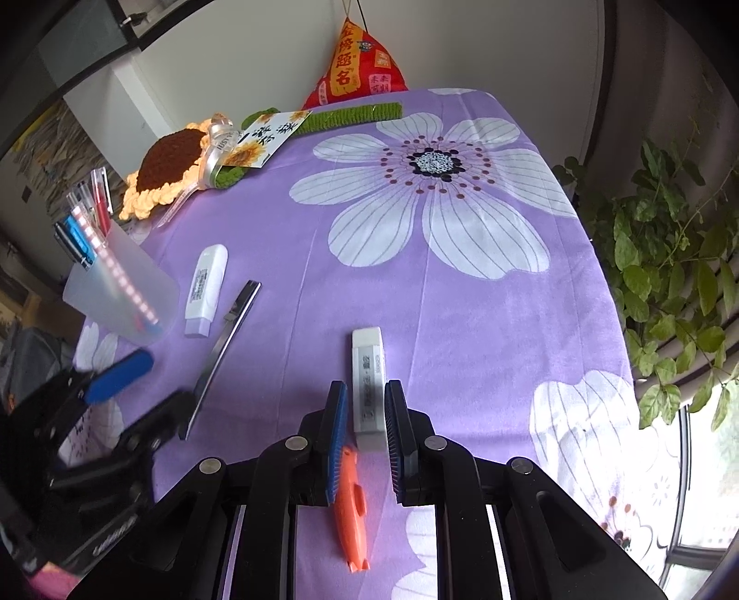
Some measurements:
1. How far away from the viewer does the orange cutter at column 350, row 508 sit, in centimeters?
That's 11.1cm.
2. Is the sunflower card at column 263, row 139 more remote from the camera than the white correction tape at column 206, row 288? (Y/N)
Y.
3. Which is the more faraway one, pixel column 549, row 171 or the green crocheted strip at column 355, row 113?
It would be the green crocheted strip at column 355, row 113.
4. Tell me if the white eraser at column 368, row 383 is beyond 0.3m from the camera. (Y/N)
N.
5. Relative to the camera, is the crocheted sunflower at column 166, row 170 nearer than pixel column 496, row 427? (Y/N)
N.
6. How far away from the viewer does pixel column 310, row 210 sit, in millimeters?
222mm or so.
